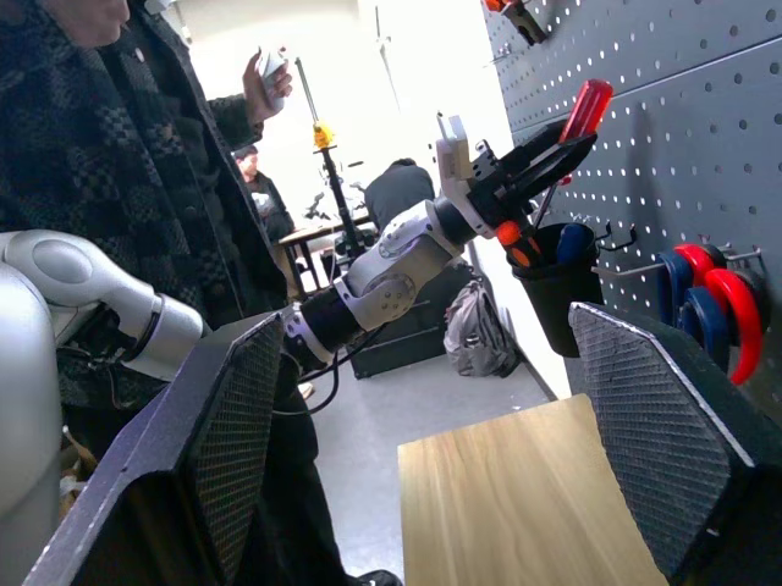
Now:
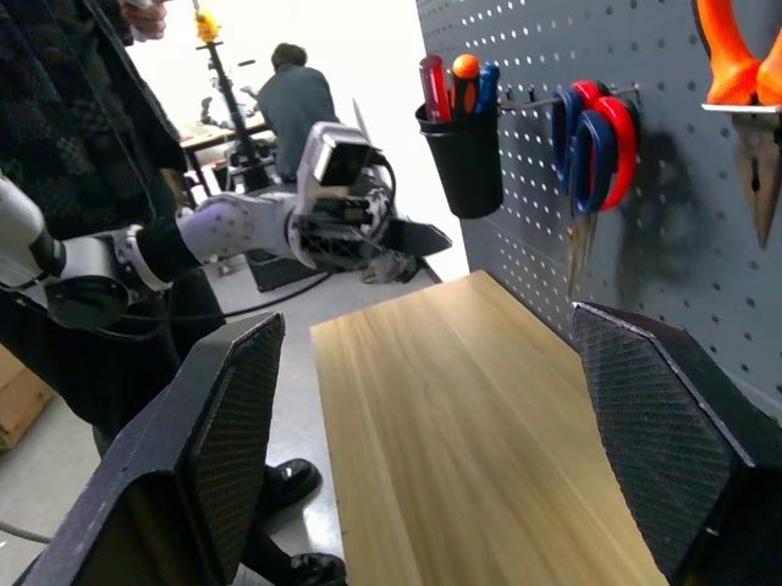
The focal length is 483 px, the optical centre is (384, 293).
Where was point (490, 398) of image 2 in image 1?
[593, 570]
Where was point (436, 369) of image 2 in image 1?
[530, 518]
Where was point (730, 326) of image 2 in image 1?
out of view
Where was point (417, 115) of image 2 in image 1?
[507, 253]
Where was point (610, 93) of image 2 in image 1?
[725, 259]
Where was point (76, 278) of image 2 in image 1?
hidden
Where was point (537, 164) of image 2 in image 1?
[642, 304]
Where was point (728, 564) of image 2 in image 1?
on the gripper
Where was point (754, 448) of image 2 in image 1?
on the gripper
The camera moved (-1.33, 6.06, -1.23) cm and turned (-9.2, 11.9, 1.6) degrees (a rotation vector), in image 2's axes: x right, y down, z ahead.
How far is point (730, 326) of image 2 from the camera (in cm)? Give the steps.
Same point in image 1: out of view, so can't triangulate
Depth ≈ 30.4 cm
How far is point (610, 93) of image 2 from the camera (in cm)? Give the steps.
Same point in image 1: (725, 259)
Lens distortion: small
With the camera's turn undone = (725, 259) rotated by (9.2, -11.9, -1.6) degrees = (596, 180)
Disparity in y = 180 - 93 = 87 px
Pixels from centre = 180 - 293 = -113 px
Depth = (focal length × move down - pixels from centre × move ahead) / disparity = (483 × 6.06 - (-113) × (-1.23)) / 87 = (2926.98 - 138.99) / 87 = 2787.99 / 87 = 32.0 cm
